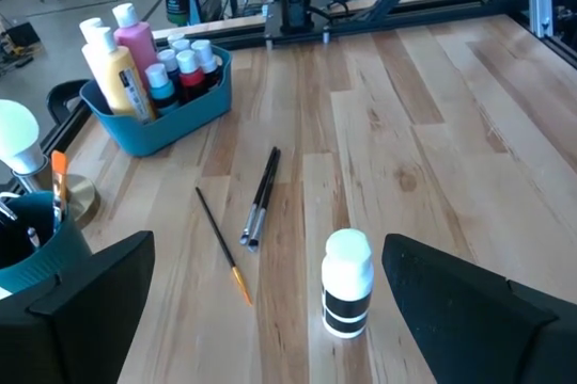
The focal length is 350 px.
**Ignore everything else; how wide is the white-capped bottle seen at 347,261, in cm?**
Roughly 3 centimeters.

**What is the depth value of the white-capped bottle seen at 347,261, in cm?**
20 centimeters, roughly.

